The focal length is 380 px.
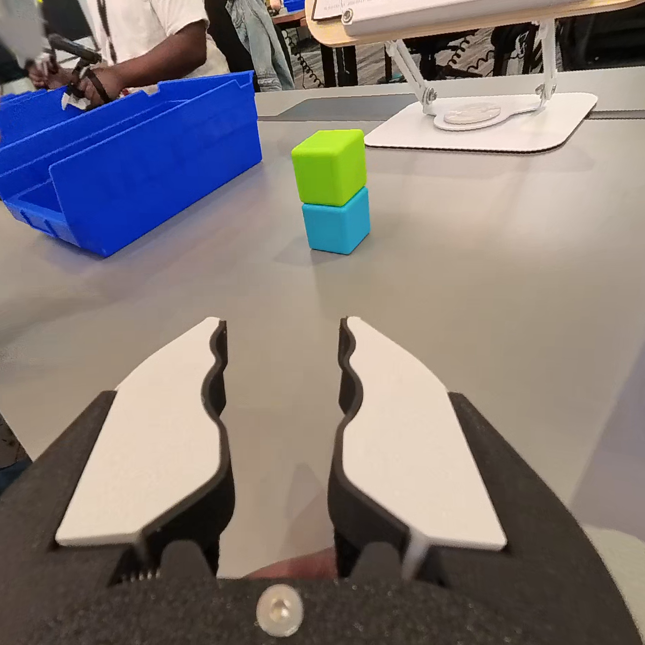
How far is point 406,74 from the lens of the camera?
0.488 meters

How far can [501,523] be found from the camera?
0.065 metres

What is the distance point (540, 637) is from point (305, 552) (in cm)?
12.6

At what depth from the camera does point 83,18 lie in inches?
126.40

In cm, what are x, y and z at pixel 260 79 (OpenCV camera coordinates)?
(-22.9, -83.4, 136.2)

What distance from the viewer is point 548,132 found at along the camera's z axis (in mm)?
432

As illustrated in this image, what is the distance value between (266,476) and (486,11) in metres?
0.407

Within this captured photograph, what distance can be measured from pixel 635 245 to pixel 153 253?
0.402 metres

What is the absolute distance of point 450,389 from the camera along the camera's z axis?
21.1cm

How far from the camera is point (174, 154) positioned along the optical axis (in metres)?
0.427

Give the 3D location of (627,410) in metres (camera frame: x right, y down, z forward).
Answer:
(0.139, 0.042, 0.189)

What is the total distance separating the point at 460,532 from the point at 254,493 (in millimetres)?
138

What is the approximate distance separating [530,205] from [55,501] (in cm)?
37.3

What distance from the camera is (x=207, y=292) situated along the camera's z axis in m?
0.321

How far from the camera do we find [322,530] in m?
0.162

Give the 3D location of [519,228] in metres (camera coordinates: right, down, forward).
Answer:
(0.148, -0.070, 0.317)

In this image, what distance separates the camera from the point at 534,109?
480mm
